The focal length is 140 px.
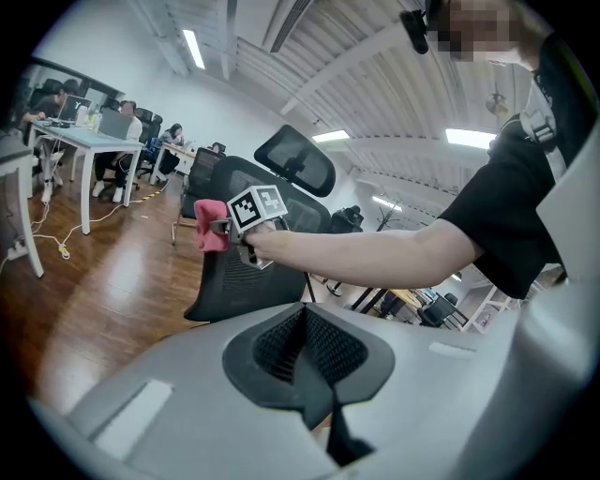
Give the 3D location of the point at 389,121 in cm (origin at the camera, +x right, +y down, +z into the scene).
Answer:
(148.9, -196.7, 178.9)

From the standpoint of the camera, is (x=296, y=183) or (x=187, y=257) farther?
(x=187, y=257)

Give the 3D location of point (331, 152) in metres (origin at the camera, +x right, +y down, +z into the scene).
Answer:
(0.898, -2.588, 3.939)

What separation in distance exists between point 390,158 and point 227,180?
383.7cm

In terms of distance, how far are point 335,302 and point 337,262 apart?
1943 mm

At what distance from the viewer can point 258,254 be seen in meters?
0.280

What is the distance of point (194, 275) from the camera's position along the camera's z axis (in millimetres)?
1033

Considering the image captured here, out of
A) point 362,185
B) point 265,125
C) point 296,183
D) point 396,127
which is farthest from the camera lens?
point 362,185

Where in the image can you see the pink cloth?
(211, 225)

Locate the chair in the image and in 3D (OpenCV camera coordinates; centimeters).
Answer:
(232, 286), at (-21.6, 15.6, 40.4)

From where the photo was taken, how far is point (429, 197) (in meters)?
2.679

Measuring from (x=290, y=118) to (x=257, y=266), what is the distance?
4.187m

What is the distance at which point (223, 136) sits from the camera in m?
2.710

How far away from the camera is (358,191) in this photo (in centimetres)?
459.1

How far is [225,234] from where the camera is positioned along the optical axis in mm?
326

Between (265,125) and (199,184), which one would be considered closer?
(199,184)

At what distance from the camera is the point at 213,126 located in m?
2.493

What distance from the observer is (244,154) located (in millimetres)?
3104

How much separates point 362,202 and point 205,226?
5.096 metres
